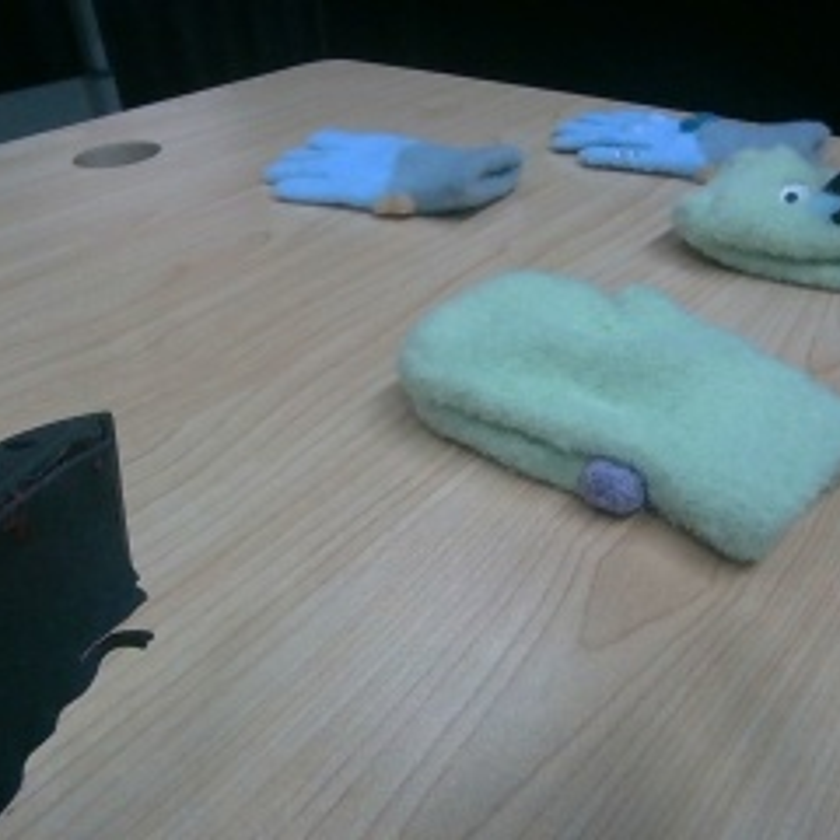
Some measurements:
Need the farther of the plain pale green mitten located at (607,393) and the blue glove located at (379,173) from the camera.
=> the blue glove
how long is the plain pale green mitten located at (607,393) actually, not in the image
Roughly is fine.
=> 4in
